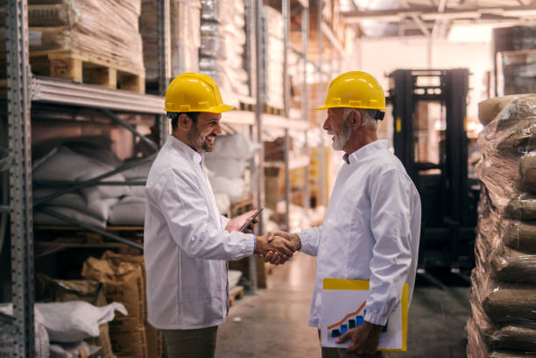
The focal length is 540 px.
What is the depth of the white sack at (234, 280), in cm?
630.5
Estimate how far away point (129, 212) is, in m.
4.60
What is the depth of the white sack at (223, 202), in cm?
590.0
